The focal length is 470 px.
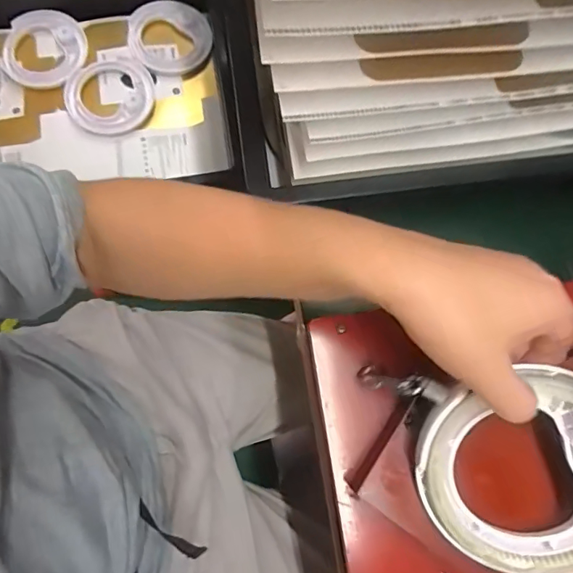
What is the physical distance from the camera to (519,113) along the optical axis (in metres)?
0.34

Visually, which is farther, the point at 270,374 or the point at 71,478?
the point at 270,374

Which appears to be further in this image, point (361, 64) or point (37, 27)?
point (37, 27)

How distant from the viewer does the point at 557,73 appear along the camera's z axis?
309mm

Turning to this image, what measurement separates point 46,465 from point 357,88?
14.57 inches

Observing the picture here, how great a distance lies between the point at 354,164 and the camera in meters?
0.37

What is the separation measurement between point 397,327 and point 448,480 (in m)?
0.11

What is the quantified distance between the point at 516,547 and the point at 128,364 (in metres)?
0.40

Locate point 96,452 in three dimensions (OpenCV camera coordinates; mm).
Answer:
(-171, 149, 408)

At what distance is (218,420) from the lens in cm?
56.8

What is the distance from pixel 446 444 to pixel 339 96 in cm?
23.2

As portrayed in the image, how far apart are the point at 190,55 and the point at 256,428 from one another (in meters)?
0.59

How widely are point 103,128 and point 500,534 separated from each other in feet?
2.34

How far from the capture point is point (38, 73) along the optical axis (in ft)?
2.33

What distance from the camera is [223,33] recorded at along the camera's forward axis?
2.619 feet

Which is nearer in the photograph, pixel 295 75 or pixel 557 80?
pixel 295 75

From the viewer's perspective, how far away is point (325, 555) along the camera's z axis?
589 mm

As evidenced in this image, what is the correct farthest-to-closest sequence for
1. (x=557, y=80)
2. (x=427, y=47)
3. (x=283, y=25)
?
1. (x=557, y=80)
2. (x=427, y=47)
3. (x=283, y=25)

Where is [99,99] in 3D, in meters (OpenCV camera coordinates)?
(-0.297, -0.295, 0.733)

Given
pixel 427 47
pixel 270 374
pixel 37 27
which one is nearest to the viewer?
pixel 427 47

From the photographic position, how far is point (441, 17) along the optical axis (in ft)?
0.82

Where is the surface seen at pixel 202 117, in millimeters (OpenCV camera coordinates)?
(-135, -268, 743)

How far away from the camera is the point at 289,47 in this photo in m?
0.26
